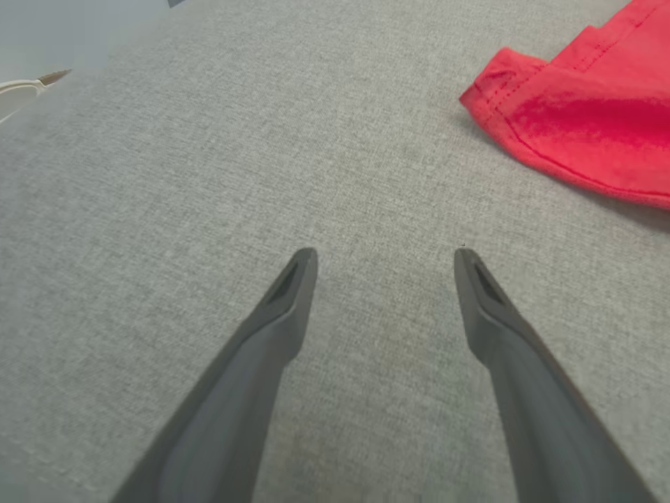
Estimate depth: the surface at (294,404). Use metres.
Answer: 0.104 m
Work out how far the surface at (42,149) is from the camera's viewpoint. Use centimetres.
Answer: 15.7 cm
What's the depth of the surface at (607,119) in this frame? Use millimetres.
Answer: 130 mm
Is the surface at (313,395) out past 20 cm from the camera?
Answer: nope
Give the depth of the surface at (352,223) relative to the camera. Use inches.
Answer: 5.0 in
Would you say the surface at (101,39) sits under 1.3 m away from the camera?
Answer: yep
